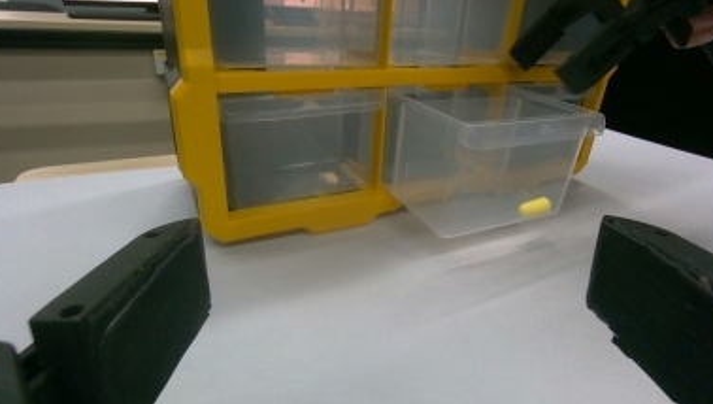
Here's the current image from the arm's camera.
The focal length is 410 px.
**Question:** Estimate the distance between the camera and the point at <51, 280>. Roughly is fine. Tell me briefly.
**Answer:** Maybe 0.25 metres.

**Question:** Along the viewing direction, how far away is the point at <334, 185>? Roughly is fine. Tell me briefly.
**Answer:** Depth: 0.32 metres.

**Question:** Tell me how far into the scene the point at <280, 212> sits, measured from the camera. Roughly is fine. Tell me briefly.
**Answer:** Roughly 0.29 metres from the viewpoint.

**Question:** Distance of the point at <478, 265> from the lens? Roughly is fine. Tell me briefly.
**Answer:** 0.29 metres.

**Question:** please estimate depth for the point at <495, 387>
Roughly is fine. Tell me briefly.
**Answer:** Its depth is about 0.19 metres.

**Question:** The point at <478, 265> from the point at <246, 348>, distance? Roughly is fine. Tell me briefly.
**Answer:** Roughly 0.17 metres.

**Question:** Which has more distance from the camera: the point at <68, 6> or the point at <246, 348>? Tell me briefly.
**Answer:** The point at <68, 6> is more distant.

